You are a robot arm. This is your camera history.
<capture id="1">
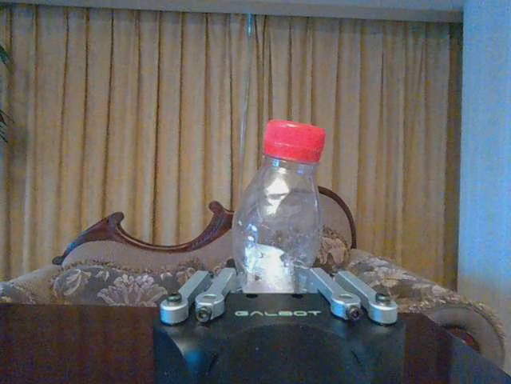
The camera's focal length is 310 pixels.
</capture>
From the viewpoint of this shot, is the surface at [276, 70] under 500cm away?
Yep
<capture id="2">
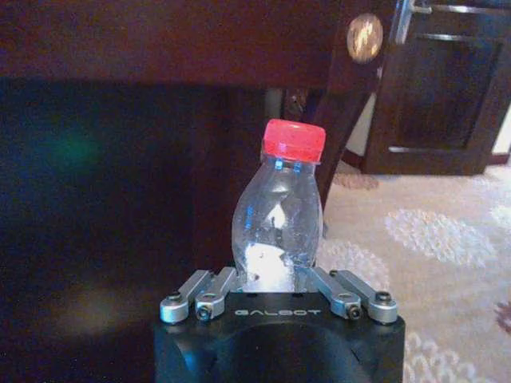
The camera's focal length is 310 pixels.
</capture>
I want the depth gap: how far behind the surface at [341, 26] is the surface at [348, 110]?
7cm
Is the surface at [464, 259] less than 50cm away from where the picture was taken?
Nope
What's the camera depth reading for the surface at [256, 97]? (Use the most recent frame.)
79cm
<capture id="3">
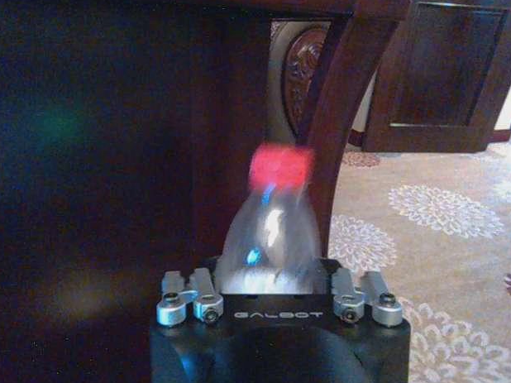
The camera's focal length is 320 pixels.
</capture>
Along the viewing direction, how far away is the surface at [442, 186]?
157cm
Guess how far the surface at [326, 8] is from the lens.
32cm
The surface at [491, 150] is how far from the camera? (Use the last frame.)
215cm
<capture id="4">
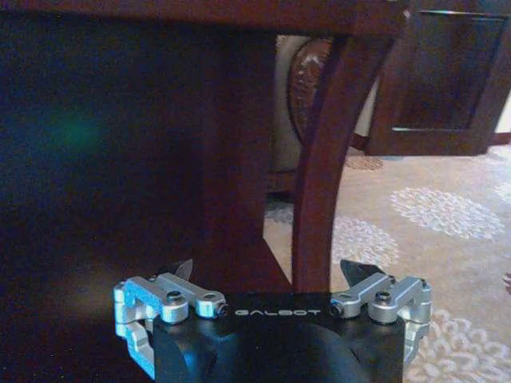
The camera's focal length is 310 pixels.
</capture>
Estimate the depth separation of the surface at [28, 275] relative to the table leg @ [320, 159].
22cm
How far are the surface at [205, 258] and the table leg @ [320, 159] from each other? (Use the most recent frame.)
53cm
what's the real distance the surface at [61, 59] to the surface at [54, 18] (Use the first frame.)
30cm
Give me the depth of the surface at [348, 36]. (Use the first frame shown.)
236cm
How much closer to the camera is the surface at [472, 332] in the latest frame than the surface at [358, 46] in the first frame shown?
155cm
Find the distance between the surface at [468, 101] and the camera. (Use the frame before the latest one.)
193cm
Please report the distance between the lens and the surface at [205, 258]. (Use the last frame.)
89cm
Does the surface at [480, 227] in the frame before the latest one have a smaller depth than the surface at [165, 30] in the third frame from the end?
Nope
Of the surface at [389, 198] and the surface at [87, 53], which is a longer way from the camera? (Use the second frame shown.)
The surface at [389, 198]
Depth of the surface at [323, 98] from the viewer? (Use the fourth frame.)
42cm
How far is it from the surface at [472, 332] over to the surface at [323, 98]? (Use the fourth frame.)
79cm
